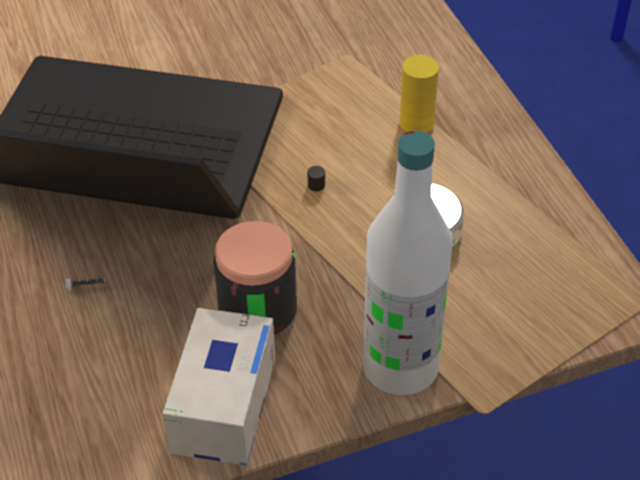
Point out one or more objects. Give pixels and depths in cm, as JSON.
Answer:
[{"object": "laptop", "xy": [136, 121], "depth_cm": 141.7}, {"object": "bolt", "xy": [81, 282], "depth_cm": 125.4}]

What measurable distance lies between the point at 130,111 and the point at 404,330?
0.52 metres

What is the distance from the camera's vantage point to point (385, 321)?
1.08 metres

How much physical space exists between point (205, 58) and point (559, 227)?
20.18 inches

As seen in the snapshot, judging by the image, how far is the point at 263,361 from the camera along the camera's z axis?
1.12m

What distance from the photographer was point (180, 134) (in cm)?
140.1

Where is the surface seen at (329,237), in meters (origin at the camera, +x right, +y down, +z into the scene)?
(0.010, -0.003, 1.304)

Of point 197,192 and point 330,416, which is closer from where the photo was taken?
point 330,416

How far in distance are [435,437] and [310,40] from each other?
0.72 m

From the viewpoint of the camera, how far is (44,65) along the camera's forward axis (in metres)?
1.49

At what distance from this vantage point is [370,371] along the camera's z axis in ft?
3.81

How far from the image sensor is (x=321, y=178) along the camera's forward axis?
134.0 cm

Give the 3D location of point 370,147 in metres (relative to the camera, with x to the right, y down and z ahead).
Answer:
(0.060, -0.110, 1.402)

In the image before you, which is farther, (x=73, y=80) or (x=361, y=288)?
(x=73, y=80)

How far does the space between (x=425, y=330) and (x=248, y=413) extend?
0.18m

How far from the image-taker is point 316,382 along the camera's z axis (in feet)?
3.86

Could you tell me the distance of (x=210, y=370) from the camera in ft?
3.62

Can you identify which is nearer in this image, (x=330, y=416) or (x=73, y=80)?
(x=330, y=416)
